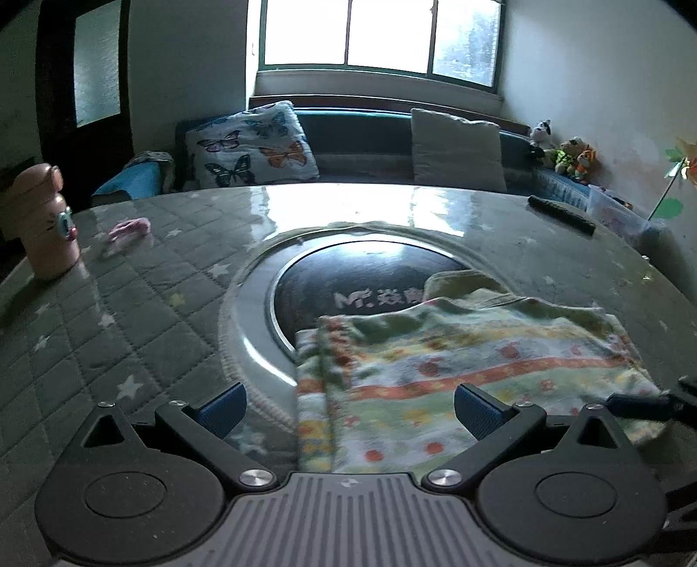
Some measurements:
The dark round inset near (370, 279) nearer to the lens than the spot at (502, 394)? no
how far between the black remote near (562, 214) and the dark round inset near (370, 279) I get 50.3 centimeters.
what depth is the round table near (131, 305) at 26.6 centimeters or so.
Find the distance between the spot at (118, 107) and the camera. I'd estimate 152.6 centimeters.
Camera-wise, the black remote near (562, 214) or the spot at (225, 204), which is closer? the spot at (225, 204)
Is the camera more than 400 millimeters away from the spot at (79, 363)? no
